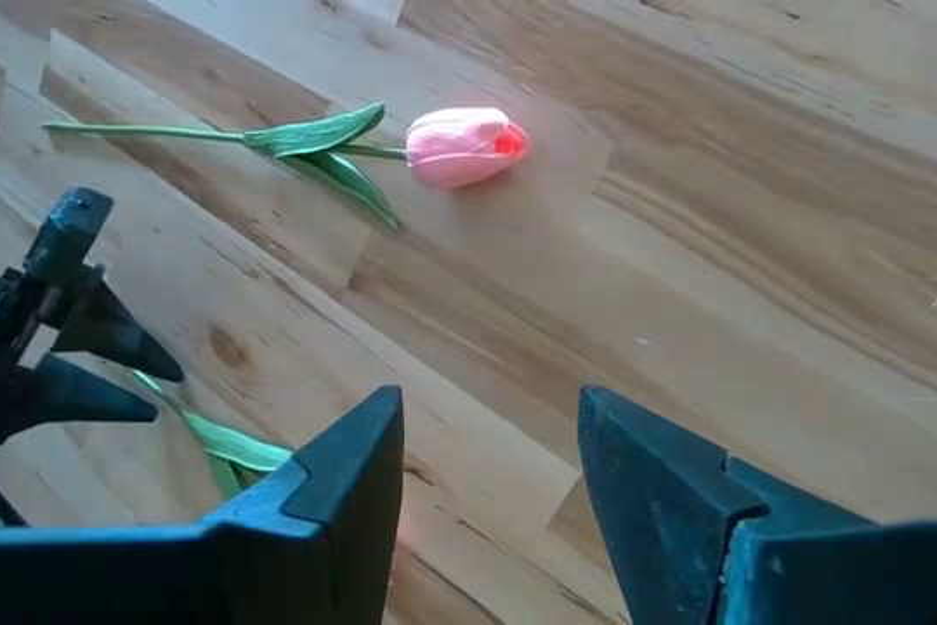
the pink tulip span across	3 cm
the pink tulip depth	22 cm
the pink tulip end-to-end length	5 cm
